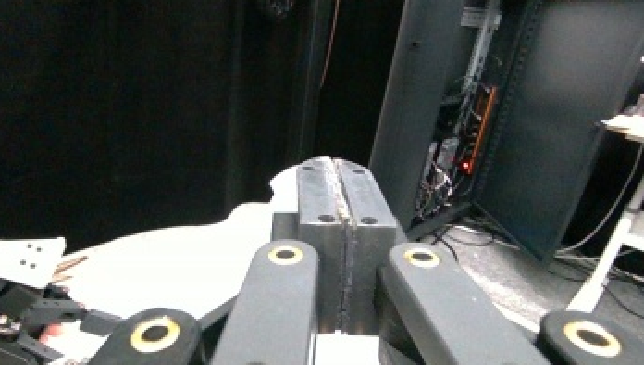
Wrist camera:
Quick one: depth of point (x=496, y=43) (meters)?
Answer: Approximately 1.91 metres.
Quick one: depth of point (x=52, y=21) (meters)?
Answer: Approximately 1.06 metres.
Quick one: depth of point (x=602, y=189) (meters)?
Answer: Approximately 1.75 metres.
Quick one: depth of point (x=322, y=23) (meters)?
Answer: Approximately 1.45 metres.
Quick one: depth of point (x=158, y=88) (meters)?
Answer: Approximately 1.36 metres.
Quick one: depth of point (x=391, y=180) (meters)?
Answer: Approximately 1.71 metres.
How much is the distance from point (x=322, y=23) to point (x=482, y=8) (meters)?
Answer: Approximately 0.86 metres.
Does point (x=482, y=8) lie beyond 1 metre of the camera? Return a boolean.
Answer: True
